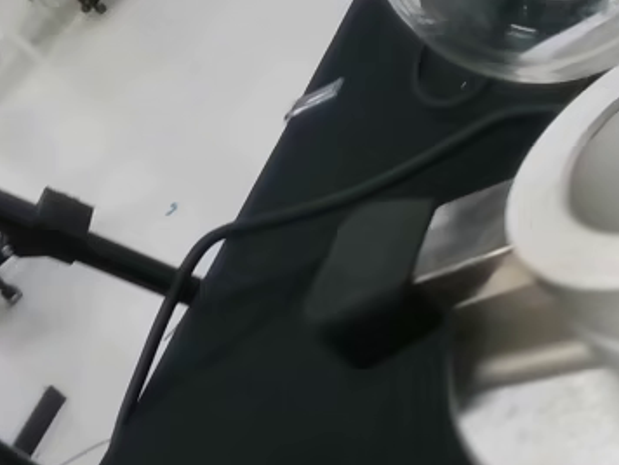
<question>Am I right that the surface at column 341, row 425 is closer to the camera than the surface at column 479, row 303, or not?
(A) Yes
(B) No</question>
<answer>(B)</answer>
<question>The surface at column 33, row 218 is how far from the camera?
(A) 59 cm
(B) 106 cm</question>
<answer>(A)</answer>
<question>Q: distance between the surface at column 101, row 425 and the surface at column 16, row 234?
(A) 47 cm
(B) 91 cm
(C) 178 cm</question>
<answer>(C)</answer>
